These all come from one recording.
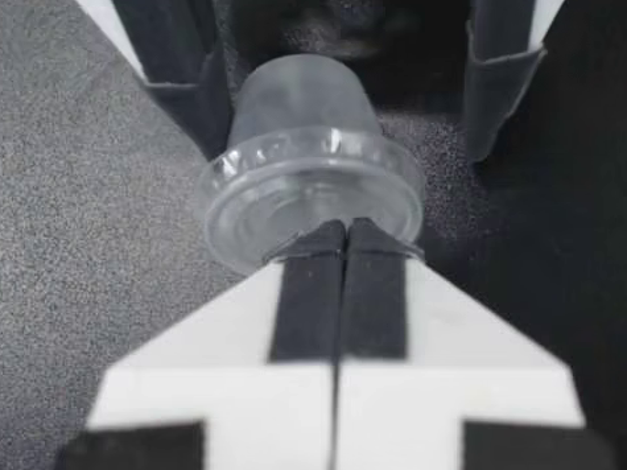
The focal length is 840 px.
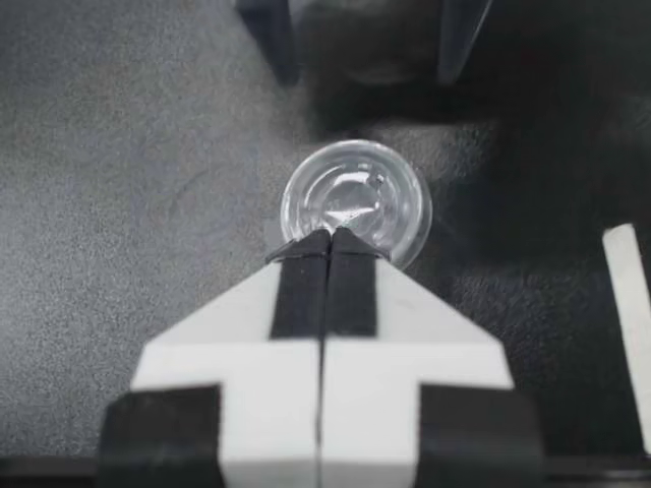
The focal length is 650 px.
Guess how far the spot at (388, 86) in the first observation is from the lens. The depth is 19.7 centimetres.
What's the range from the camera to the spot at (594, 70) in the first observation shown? Its depth is about 18.4 centimetres.
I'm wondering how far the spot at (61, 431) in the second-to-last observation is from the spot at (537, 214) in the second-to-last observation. About 12.3 centimetres.
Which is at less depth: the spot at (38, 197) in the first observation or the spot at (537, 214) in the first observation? It looks like the spot at (537, 214) in the first observation is nearer.
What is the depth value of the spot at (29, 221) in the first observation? About 21.7 centimetres.
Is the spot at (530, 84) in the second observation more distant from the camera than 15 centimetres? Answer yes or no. Yes
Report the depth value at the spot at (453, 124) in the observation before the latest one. Somewhere near 19.1 centimetres.
